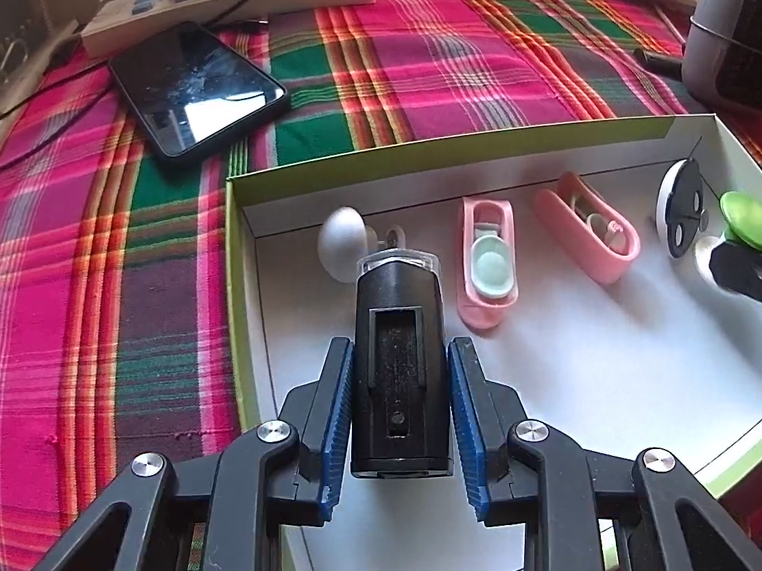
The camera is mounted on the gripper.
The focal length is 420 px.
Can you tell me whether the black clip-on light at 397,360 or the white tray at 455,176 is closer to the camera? That's the black clip-on light.
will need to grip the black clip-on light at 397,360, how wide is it It measures about 1.0 inches.
